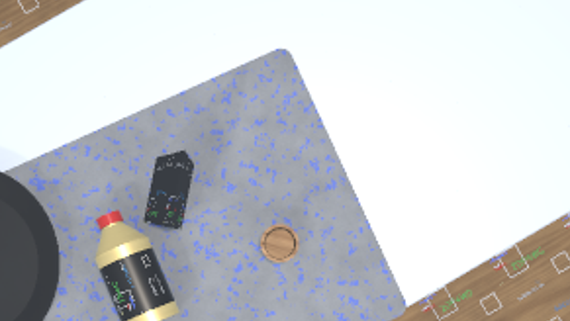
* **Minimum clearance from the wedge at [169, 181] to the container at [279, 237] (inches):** 3.9 inches
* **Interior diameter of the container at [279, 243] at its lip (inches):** 1.5 inches
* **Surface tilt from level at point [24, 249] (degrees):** 1 deg
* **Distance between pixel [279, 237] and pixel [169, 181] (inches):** 6.4 inches
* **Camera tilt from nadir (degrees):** 8 deg
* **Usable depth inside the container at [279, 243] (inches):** 0.9 inches
